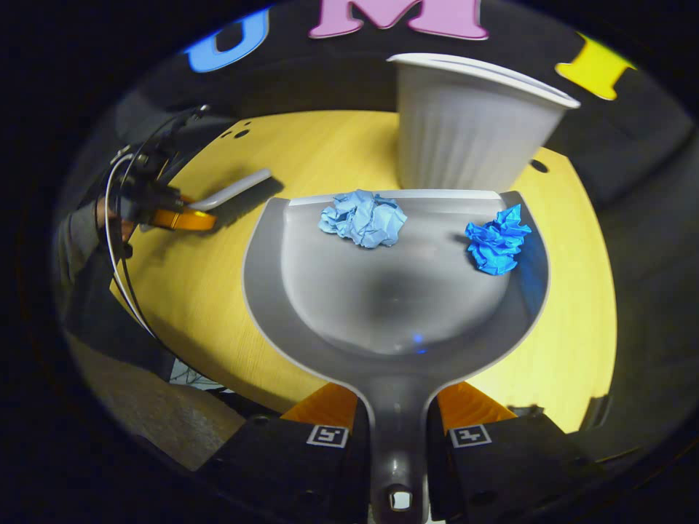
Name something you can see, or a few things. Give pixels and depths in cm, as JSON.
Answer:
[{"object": "pale blue paper wad", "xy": [363, 217], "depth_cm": 17.3}, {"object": "grey dustpan", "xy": [393, 291], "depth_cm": 16.1}, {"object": "darker blue wad", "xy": [498, 239], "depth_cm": 13.8}, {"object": "white ribbed garbage bin", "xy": [470, 131], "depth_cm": 14.7}]

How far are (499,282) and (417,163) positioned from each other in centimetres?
17.2

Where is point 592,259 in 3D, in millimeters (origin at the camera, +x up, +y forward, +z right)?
(8, 207, 363)

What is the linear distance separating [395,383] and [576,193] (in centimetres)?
49.8

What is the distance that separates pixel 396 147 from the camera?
375mm

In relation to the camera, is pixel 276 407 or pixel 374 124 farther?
pixel 374 124

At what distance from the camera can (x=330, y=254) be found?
183 millimetres

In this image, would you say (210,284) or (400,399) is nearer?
(400,399)

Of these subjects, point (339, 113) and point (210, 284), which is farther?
point (339, 113)

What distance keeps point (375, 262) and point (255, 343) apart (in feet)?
0.60

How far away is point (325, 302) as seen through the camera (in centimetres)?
16.8

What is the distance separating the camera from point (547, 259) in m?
0.11

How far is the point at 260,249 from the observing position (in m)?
0.17

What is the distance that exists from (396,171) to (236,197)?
0.859 ft

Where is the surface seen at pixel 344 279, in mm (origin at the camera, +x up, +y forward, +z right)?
(-15, 172, -4)

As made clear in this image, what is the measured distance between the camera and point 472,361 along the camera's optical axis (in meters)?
0.10

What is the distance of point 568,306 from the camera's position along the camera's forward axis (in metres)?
0.19

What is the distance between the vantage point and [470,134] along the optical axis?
0.15m
